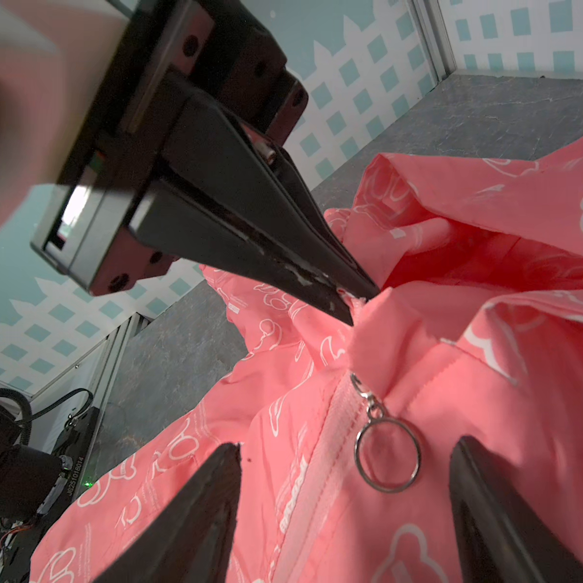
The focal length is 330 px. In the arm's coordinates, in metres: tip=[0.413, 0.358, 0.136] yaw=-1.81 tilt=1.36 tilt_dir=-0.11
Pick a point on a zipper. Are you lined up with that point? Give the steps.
Zipper: pixel (333, 454)
Going straight down, the gripper lands at: (376, 497)
Gap right in the image ≈ -0.015 m
Gap up in the image ≈ 0.015 m
Image right, in the arm's axes = (cos(yaw), sin(yaw)) = (cos(-1.81), sin(-1.81)) = (-0.237, -0.972)
Image up, in the arm's axes = (-sin(yaw), cos(yaw)) = (0.972, -0.237)
Move = gap right × image right + gap up × image up = -0.015 × (-0.237, -0.972) + 0.015 × (0.972, -0.237) = (0.018, 0.011) m
Goal = tip + move = (0.413, 0.358) + (0.018, 0.011) = (0.431, 0.369) m
Length of the move = √(0.018² + 0.011²) = 0.021 m
Lined up (within 0.02 m)? 0.021 ≥ 0.02, so no
